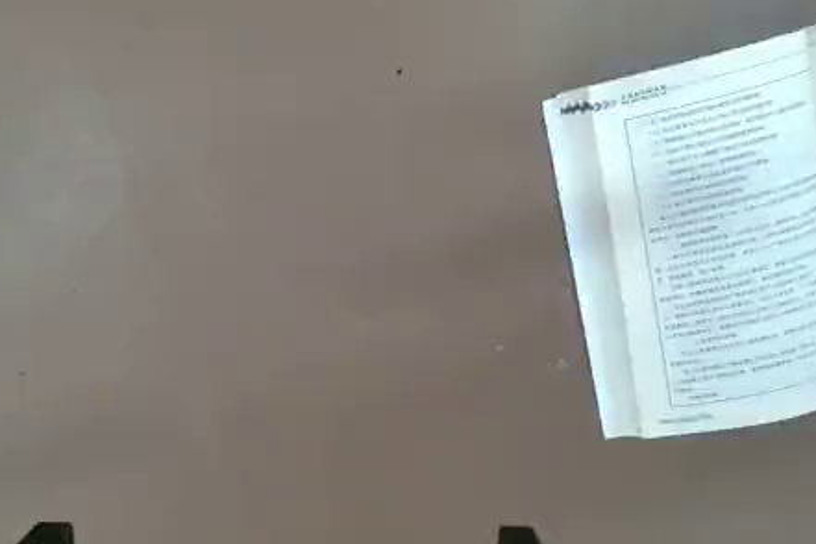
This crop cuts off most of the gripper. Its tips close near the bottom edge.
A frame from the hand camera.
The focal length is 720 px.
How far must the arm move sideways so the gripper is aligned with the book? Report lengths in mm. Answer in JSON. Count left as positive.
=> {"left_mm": -252}
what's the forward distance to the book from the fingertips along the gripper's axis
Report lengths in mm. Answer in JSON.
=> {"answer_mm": 294}
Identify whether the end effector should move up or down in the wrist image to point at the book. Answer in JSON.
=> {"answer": "up"}
